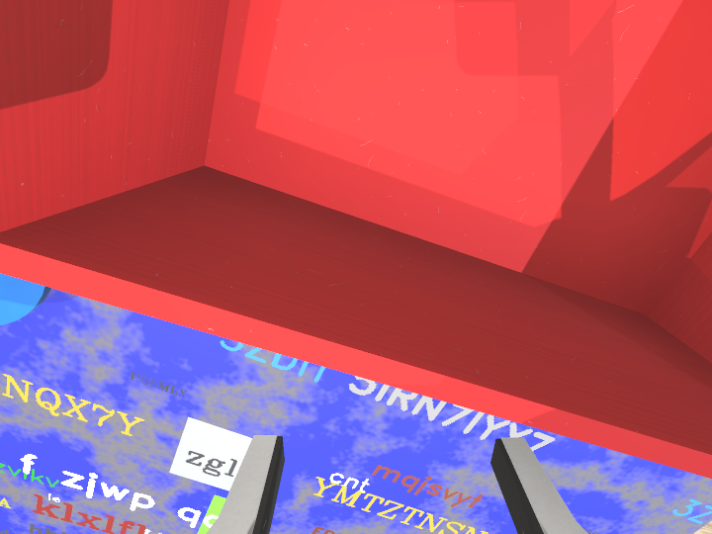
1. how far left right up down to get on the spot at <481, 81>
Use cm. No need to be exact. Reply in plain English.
To line the gripper up with the spot at <481, 81>, it should move 3cm to the right and 10cm up.
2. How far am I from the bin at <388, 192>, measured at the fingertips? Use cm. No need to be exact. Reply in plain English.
The bin is located 9cm from the end effector's fingertips.
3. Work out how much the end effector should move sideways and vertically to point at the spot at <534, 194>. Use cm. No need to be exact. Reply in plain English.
The alignment correction needed for the spot at <534, 194> in the gripper's frame is 6cm to the right and 6cm up.
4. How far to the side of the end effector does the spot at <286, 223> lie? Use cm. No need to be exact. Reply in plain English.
I need to move sideways to line up with the spot at <286, 223>, and the move is 3cm to the left.
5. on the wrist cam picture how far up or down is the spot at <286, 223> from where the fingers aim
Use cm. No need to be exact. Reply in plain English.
According to the wrist camera, the spot at <286, 223> sits relative to the claw's center line at 6cm up.
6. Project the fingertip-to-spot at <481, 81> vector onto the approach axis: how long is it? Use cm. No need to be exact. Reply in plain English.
The forward offset of the spot at <481, 81> from the gripper's fingertips along the tool axis is 6cm.
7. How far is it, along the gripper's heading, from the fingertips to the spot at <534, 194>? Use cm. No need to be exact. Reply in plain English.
In the pointing direction, the distance still to close between the jaws and the spot at <534, 194> is 6cm.
